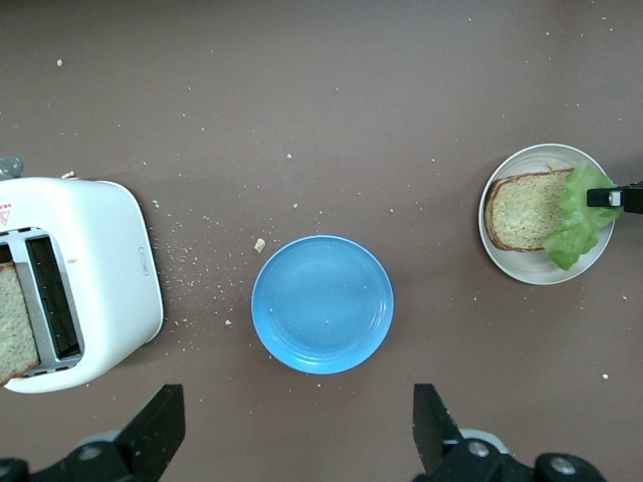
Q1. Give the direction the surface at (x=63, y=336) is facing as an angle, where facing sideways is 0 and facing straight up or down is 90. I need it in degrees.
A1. 53 degrees.

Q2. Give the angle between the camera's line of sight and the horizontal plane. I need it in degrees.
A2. 85 degrees.

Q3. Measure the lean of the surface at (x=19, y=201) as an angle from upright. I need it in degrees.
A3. 88 degrees.

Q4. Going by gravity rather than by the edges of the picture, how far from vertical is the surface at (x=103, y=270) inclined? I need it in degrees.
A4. 5 degrees.

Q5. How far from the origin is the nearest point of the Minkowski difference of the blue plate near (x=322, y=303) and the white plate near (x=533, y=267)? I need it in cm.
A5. 14.5 centimetres.

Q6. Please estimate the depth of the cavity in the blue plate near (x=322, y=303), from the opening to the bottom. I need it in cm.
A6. 1.7 centimetres.

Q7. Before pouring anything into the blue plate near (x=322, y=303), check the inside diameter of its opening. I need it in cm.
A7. 18.4 centimetres.

